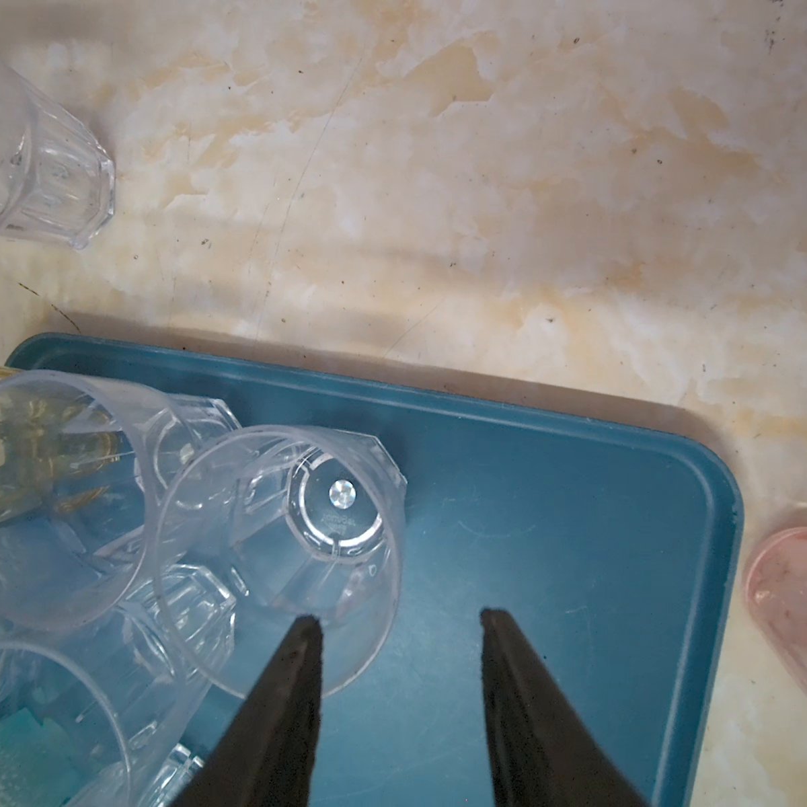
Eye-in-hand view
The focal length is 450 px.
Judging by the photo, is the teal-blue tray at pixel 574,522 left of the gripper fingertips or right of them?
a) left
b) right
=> b) right
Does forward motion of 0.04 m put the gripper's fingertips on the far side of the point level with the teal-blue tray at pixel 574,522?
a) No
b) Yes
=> a) No
